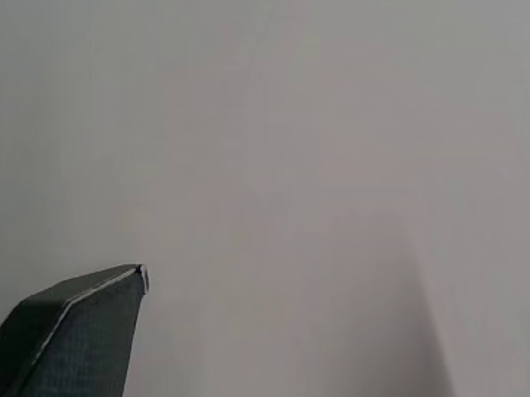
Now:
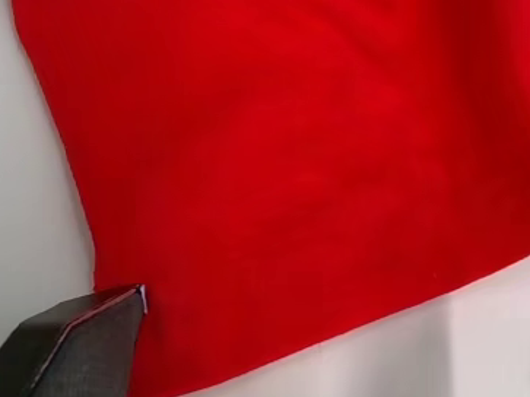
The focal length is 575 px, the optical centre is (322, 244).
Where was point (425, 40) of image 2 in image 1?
out of view
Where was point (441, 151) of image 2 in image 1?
out of view
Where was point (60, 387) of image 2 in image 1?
on the gripper
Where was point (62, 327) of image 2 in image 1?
on the gripper
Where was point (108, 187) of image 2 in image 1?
out of view
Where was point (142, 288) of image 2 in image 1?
on the gripper
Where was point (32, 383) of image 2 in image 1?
on the gripper
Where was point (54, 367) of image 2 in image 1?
on the gripper
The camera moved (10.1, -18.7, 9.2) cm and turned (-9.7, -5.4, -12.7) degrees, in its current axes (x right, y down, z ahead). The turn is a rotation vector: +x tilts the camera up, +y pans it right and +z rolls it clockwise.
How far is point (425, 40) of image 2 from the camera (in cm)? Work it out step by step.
Match in image 1: out of view, so can't triangulate
Estimated depth ≈ 15.0 cm
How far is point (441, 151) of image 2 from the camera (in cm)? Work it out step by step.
Match in image 1: out of view, so can't triangulate
Estimated depth ≈ 13.1 cm
